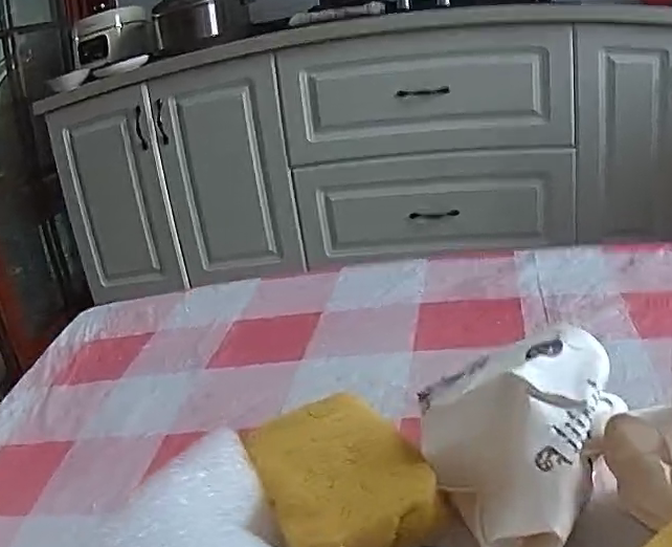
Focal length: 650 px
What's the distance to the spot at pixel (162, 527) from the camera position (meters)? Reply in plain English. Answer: Relative to the camera, the spot at pixel (162, 527) sits at a depth of 0.160m.
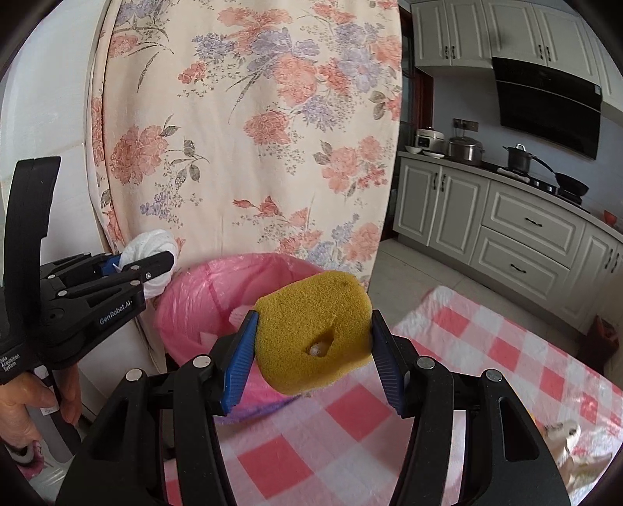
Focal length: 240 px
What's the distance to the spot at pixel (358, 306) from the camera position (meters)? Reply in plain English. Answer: Relative to the camera, the spot at pixel (358, 306) sits at a depth of 0.114m.
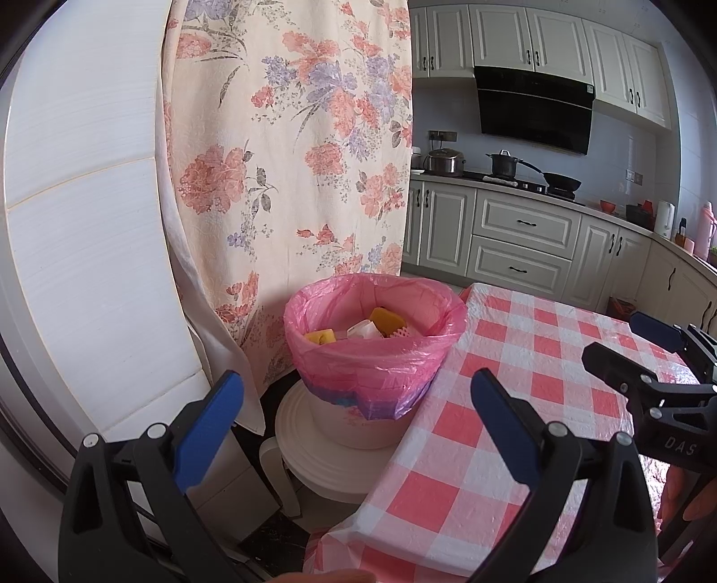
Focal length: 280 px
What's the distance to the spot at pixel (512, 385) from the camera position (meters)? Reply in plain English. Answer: Relative to the camera, the spot at pixel (512, 385) sits at a depth of 0.334m.
